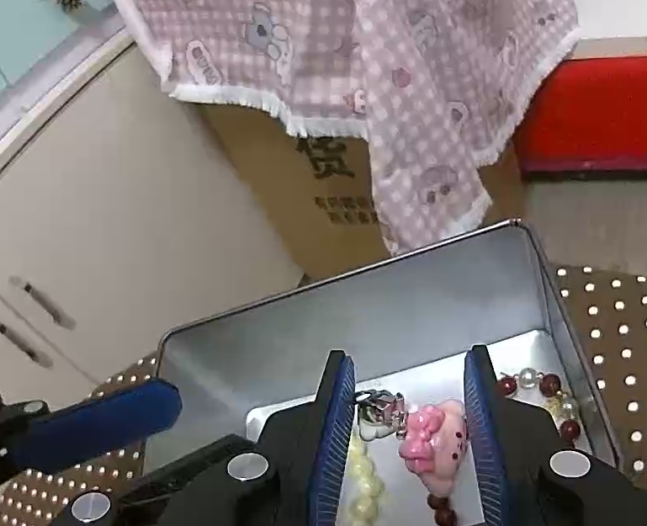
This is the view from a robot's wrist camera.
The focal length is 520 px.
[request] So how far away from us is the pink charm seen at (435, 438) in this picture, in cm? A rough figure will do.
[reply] approx. 19 cm
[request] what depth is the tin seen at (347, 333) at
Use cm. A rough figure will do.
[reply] approx. 20 cm
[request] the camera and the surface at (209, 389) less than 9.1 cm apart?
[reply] no
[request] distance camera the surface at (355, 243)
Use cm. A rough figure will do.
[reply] approx. 105 cm
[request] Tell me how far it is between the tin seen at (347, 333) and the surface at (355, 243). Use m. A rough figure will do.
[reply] approx. 0.86 m
